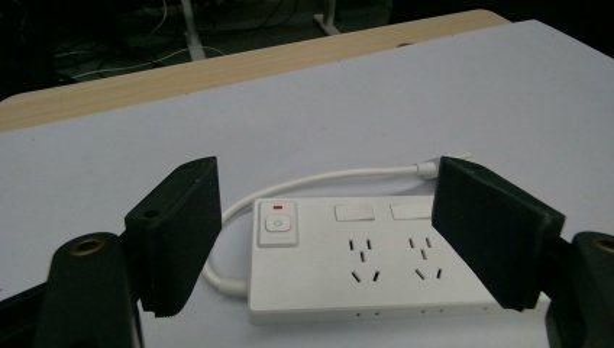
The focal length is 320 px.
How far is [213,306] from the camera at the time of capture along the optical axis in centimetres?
21.6

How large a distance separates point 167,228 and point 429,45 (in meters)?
0.485

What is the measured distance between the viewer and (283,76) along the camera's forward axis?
0.395 meters

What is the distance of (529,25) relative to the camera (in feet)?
1.711

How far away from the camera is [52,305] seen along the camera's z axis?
0.172 ft

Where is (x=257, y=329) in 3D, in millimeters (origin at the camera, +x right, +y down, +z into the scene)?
(-33, 103, 208)

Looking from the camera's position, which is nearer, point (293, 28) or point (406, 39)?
point (406, 39)

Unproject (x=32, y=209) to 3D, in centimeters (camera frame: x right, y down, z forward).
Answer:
(-22.5, 2.9, 25.5)

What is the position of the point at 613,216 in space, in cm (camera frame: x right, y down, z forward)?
(27.5, 3.8, 28.1)

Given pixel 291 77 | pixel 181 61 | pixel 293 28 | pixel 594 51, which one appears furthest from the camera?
pixel 293 28

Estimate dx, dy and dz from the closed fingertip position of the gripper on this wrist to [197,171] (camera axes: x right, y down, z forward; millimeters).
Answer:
(-42, -3, -20)

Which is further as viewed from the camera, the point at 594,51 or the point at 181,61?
the point at 181,61

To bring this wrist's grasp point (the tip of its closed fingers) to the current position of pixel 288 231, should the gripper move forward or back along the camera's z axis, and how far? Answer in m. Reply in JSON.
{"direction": "forward", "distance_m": 0.115}

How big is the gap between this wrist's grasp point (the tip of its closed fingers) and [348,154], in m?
0.206

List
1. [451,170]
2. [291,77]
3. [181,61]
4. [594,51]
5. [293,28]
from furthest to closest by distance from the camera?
[293,28] → [181,61] → [594,51] → [291,77] → [451,170]

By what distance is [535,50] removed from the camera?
1.535 ft

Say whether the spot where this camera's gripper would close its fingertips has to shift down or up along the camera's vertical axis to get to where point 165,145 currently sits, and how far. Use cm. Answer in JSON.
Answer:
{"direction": "up", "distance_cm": 3.0}

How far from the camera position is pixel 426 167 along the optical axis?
0.273 metres

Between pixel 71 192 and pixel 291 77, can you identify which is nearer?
pixel 71 192

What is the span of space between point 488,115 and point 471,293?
0.237 metres

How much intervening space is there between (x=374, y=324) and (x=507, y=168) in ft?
0.686

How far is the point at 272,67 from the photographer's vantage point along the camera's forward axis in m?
0.430

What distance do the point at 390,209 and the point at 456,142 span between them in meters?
0.139

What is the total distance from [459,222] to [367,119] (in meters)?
0.267

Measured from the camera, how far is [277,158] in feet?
1.004

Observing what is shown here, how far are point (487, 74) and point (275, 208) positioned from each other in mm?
356

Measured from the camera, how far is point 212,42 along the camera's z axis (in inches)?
67.04
